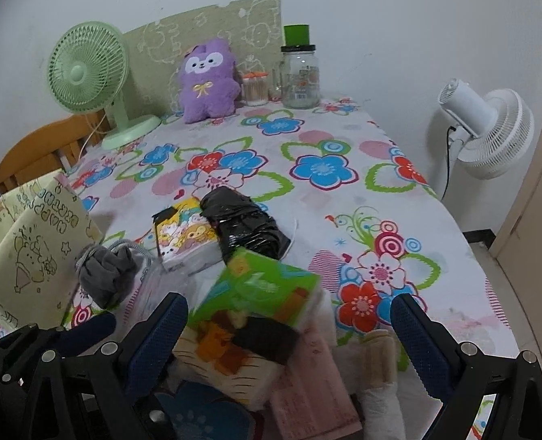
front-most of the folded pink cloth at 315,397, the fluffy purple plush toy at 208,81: The folded pink cloth.
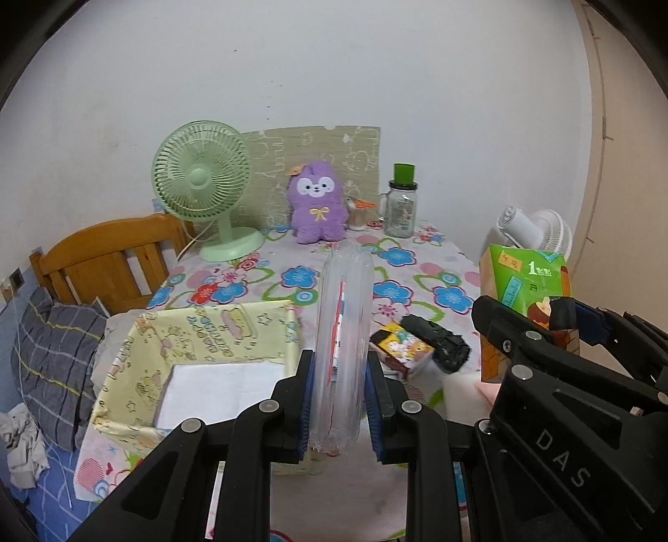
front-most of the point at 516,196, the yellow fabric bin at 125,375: The yellow fabric bin at 125,375.
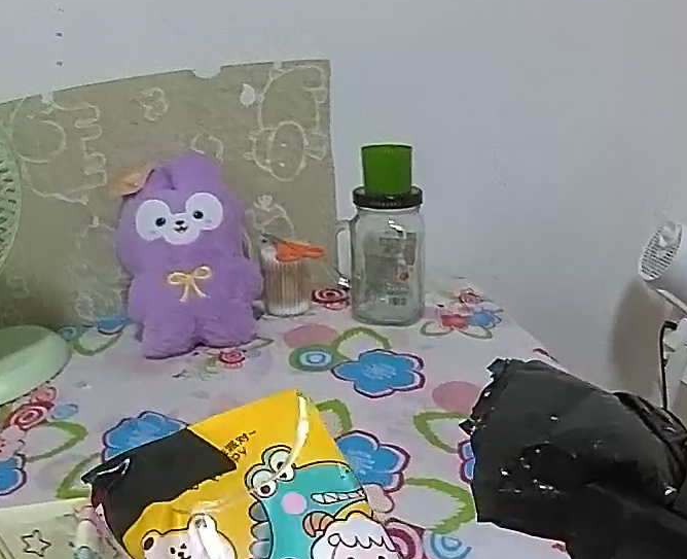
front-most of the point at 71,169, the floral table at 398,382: The floral table at 398,382.
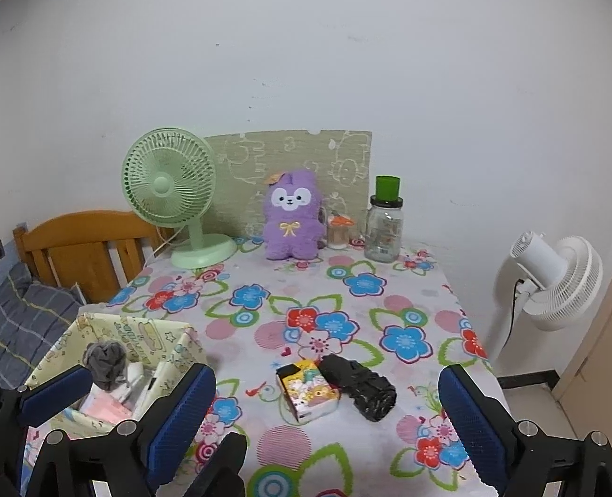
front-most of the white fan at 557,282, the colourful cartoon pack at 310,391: The colourful cartoon pack.
